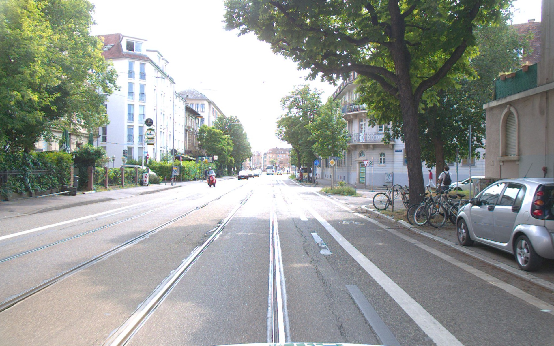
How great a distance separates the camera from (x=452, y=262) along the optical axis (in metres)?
8.31

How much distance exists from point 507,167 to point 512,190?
1046 centimetres

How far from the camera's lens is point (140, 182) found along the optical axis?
39.1 metres

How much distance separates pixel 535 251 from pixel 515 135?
11.4 m

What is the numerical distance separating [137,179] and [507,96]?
94.6 feet

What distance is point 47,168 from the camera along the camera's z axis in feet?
77.4

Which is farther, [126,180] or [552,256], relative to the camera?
[126,180]

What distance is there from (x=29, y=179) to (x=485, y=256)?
65.7ft

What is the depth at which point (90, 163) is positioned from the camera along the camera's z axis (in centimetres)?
2897

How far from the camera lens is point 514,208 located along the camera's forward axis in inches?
321

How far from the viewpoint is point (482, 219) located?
9.39 metres

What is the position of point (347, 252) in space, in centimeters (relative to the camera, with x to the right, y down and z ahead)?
(127, 149, 889)

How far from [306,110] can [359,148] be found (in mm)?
8112

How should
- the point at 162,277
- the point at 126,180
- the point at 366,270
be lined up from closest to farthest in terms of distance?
the point at 162,277
the point at 366,270
the point at 126,180

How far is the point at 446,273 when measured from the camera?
24.0 feet

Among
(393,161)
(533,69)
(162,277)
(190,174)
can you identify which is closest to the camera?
(162,277)

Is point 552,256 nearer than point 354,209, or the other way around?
point 552,256

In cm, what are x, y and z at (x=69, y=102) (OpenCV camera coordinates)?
(-997, -304, 2191)

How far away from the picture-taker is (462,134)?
97.8 ft

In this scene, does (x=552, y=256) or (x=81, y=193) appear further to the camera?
(x=81, y=193)

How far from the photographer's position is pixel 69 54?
69.9 feet

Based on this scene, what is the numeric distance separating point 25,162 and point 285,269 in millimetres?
17897

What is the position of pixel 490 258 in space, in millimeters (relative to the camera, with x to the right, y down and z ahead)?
(3876, 1565, 8622)
